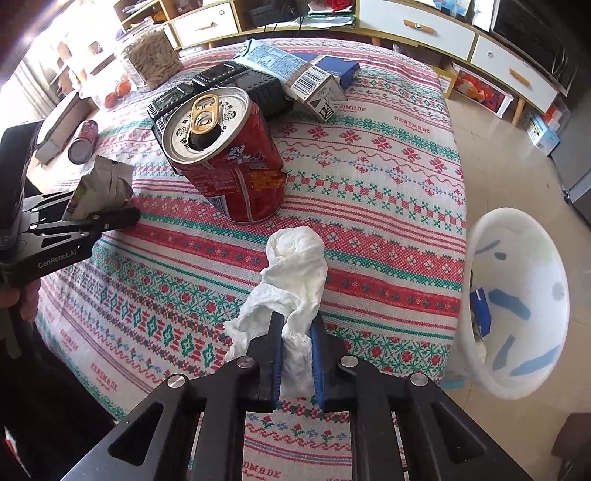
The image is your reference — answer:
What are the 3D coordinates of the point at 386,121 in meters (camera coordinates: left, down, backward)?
(-0.085, -0.132, -0.175)

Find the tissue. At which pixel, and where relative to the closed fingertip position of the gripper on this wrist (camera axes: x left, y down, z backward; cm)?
[291,281], offset (0.4, -2.6, 1.4)

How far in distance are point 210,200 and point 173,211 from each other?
5.0 cm

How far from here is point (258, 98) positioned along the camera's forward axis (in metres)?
0.14

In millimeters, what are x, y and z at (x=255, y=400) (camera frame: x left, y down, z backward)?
(14, 46, -64)

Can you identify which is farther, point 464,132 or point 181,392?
point 464,132

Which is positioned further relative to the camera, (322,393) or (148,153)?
(148,153)

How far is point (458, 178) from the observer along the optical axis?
6.18 inches

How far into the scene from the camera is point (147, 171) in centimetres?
18.9

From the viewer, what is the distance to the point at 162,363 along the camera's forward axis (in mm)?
127

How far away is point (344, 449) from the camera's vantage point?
0.10 meters

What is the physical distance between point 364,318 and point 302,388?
2.18 inches

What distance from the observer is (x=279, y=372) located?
3.12 inches

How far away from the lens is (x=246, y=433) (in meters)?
0.11

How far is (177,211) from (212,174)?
8.6 centimetres

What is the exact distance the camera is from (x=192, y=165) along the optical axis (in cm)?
8.6

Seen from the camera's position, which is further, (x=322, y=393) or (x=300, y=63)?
(x=300, y=63)

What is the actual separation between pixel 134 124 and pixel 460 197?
406mm
